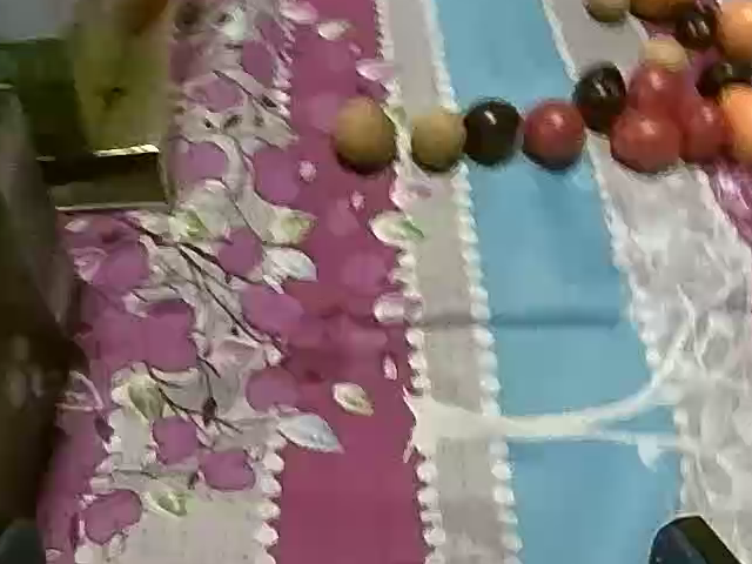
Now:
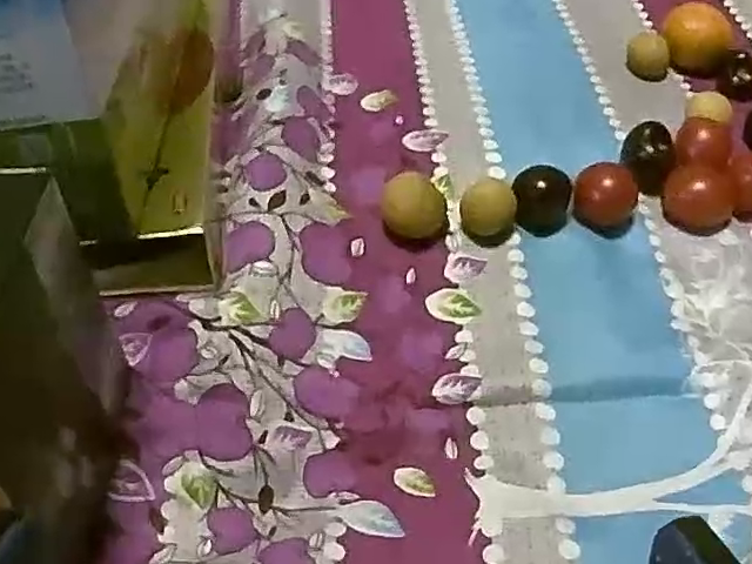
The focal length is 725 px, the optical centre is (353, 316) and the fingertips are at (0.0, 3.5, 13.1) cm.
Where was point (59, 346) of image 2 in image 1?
[15, 259]
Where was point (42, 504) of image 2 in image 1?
out of view
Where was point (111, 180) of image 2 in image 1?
[70, 97]
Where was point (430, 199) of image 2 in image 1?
[381, 127]
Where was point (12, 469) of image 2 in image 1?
out of view
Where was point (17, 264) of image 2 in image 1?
out of view
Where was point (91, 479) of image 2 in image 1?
[41, 389]
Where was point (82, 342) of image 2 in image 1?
[38, 256]
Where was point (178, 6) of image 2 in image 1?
out of view
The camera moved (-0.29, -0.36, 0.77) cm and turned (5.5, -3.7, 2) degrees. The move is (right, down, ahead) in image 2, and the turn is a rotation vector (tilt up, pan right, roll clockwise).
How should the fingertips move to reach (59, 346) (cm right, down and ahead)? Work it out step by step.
Match in image 1: (15, 259)
Lens distortion: too large to triangulate
Estimated depth ≈ 18.6 cm
Right of the camera ≈ -8.0 cm
Down from the camera ≈ 0.8 cm
Offset = (right, down, depth) - fingertips = (-8.0, 0.8, 18.6) - (0.0, 3.5, 13.1) = (-8.0, -2.7, 5.5) cm
Between the fingers? no
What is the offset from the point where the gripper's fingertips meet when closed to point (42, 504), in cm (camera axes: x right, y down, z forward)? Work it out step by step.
Match in image 1: out of view, so can't triangulate
Estimated depth ≈ 17.5 cm
Right of the camera ≈ -8.2 cm
Down from the camera ≈ 5.0 cm
Offset = (right, down, depth) - fingertips = (-8.2, 5.0, 17.5) - (0.0, 3.5, 13.1) = (-8.2, 1.5, 4.4) cm
Between the fingers? no
